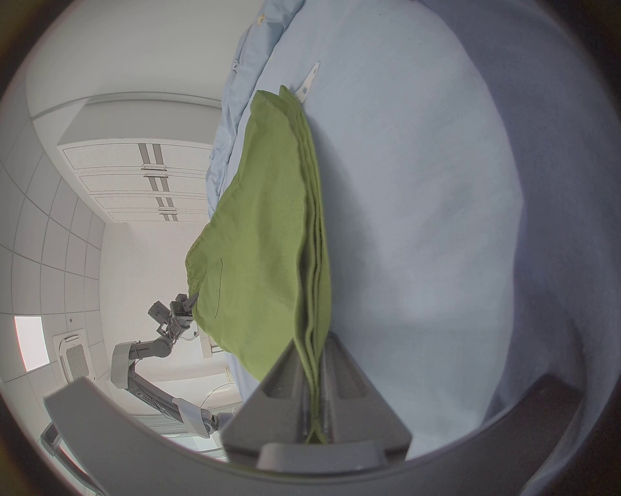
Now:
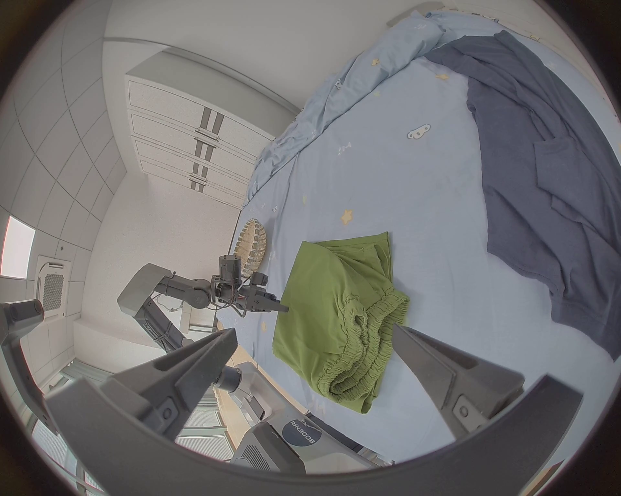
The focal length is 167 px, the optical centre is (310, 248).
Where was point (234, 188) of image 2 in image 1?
[205, 207]
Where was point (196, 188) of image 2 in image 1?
[170, 219]
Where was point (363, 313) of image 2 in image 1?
moved
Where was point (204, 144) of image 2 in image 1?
[156, 178]
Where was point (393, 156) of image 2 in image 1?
hidden
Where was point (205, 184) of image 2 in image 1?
[176, 213]
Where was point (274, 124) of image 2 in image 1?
[214, 132]
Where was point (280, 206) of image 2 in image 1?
hidden
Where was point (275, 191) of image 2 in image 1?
hidden
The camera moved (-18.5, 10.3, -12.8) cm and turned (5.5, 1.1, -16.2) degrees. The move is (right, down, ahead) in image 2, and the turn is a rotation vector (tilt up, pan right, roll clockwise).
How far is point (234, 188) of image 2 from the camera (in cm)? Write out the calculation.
Match in image 1: (205, 207)
Lens distortion: too large to triangulate
Depth by eye ≈ 202.6 cm
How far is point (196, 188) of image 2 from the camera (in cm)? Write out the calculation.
Match in image 1: (170, 219)
Lens distortion: too large to triangulate
Depth by eye ≈ 206.5 cm
